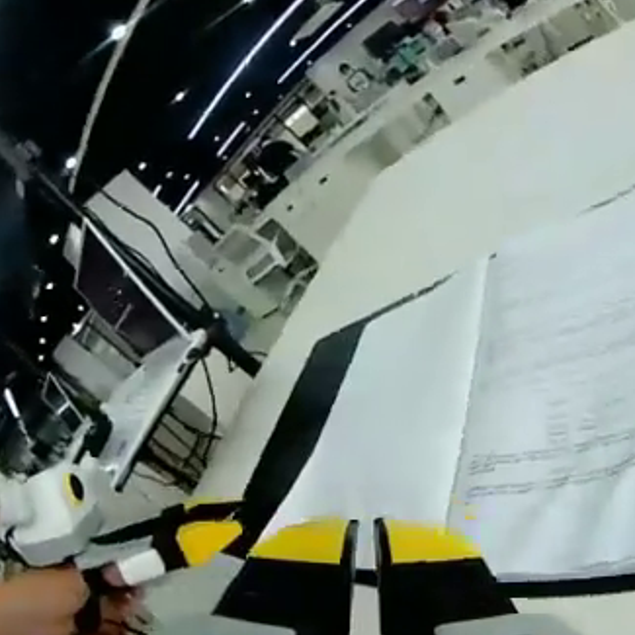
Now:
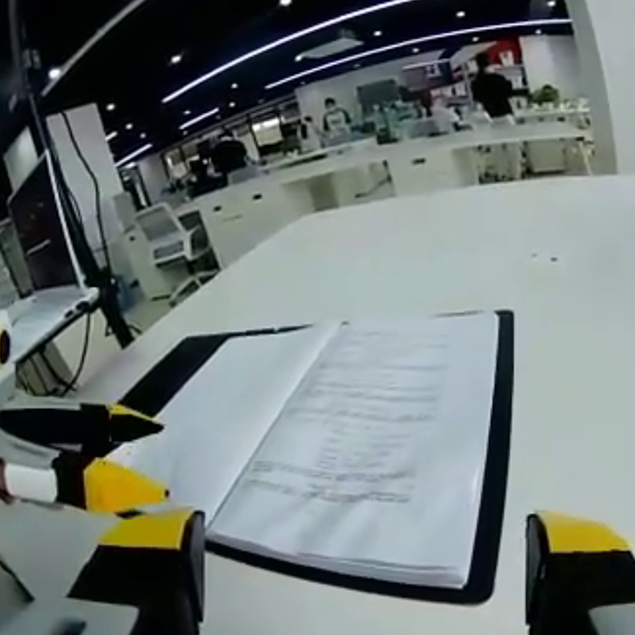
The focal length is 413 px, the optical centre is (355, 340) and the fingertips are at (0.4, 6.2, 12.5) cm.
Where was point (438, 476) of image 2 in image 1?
out of view
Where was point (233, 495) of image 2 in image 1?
[455, 515]
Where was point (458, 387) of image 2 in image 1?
out of view
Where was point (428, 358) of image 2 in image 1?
[609, 260]
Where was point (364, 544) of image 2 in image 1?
out of view
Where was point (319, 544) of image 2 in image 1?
[592, 546]
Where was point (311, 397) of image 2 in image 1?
[500, 357]
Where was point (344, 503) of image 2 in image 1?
[604, 479]
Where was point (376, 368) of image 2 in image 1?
[555, 294]
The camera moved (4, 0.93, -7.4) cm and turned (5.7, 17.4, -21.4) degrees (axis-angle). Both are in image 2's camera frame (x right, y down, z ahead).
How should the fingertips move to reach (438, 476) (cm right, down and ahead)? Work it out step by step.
In image 1: out of view, so can't triangulate
Depth by eye ≈ 25.4 cm
Right of the camera ≈ 5.4 cm
Down from the camera ≈ 8.8 cm
From the fingertips = (right, down, depth) - fingertips = (5.4, 8.8, 25.4) - (0.4, 6.2, 12.5) = (5.0, 2.6, 12.9) cm
Between the fingers? no
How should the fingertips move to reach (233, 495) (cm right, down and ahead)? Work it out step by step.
In image 1: (455, 515)
Lens distortion: large, but it mostly cancels out here
Corrected for the turn = (455, 515) rotated by (-5.7, -17.4, 21.4) degrees = (251, 567)
Disparity in y = 567 - 495 = 72 px
Pixels from centre = 567 - 340 = 227 px
Depth = (focal length · move down - pixels from centre · move ahead) / disparity = (413 · 0.93 - 227 · (-7.4)) / 72 = (384.09 - (-1679.8)) / 72 = 2063.89 / 72 = 28.7 cm
Right of the camera ≈ -9.2 cm
Down from the camera ≈ 11.6 cm
From the fingertips = (right, down, depth) - fingertips = (-9.2, 11.6, 28.7) - (0.4, 6.2, 12.5) = (-9.6, 5.4, 16.2) cm
Between the fingers? no
